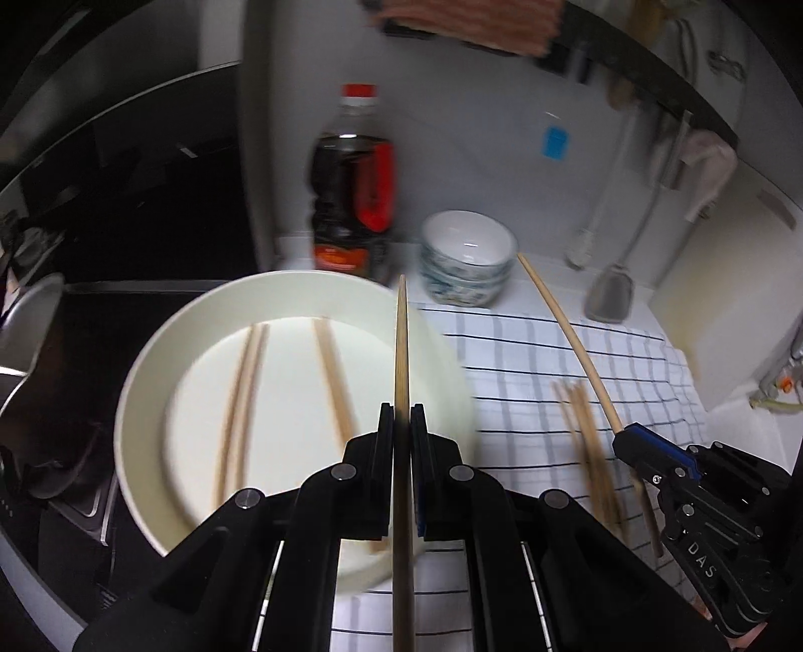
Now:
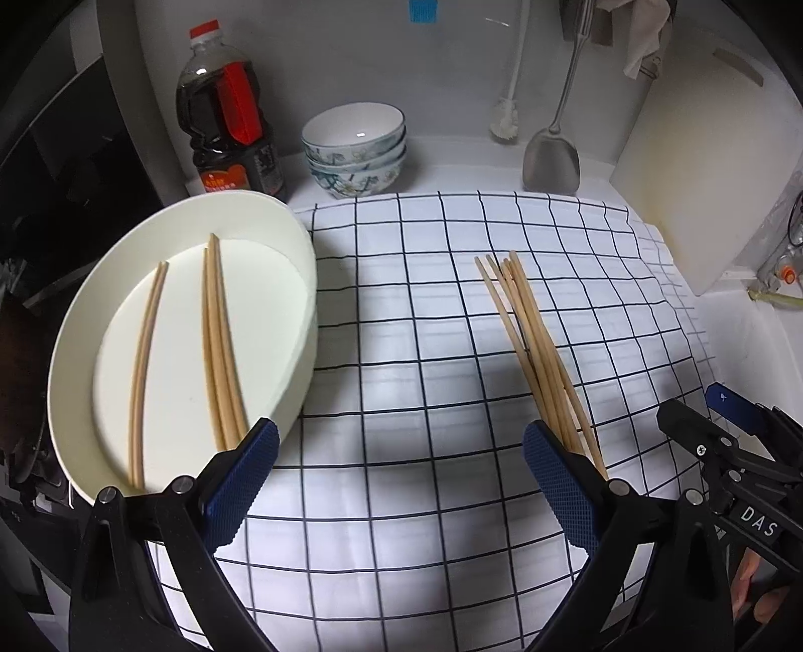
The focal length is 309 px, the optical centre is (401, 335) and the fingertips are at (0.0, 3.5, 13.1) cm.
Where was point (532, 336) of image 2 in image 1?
[591, 451]
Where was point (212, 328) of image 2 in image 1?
[338, 414]
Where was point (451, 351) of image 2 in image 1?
[535, 461]
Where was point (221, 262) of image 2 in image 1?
[336, 345]
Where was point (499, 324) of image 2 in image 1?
[568, 441]
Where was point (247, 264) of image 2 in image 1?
[365, 355]
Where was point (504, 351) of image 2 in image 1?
[572, 463]
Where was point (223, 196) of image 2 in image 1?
[350, 281]
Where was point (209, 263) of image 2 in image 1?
[322, 341]
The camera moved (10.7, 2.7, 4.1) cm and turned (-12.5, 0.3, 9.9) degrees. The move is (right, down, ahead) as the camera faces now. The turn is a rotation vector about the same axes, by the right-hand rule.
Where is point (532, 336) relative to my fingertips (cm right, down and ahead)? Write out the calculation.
Match in image 1: (591, 451)
Lens distortion: too large to triangulate
Estimated depth: about 25.2 cm
Right of the camera: about 11.4 cm
Down from the camera: about 0.1 cm
Offset = (right, down, depth) - fingertips = (11.4, 0.1, 25.2) - (0.0, 3.5, 13.1) = (11.4, -3.4, 12.1) cm
Between the fingers? no
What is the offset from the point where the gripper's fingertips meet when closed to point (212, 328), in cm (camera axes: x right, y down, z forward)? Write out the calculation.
Match in image 1: (338, 414)
Lens distortion: too large to triangulate
Estimated depth: about 22.1 cm
Right of the camera: about -15.7 cm
Down from the camera: about -0.6 cm
Offset = (right, down, depth) - fingertips = (-15.7, -0.6, 22.1) - (0.0, 3.5, 13.1) = (-15.7, -4.1, 9.0) cm
Between the fingers? no
